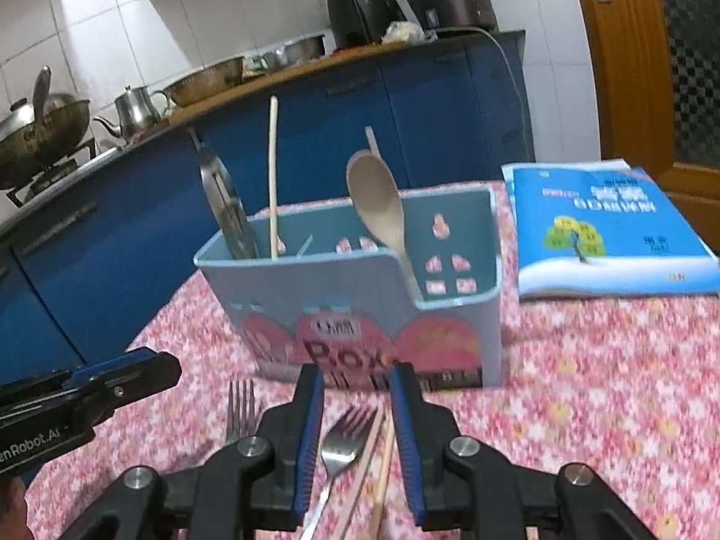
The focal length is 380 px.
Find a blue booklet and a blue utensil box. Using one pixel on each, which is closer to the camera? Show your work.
Blue booklet: at (596, 229), depth: about 30.9 cm
Blue utensil box: at (334, 305), depth: about 21.5 cm
Compare the depths: 21.5 < 30.9
Answer: blue utensil box
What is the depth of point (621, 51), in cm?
82.0
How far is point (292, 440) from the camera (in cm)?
8.3
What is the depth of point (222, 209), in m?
0.271
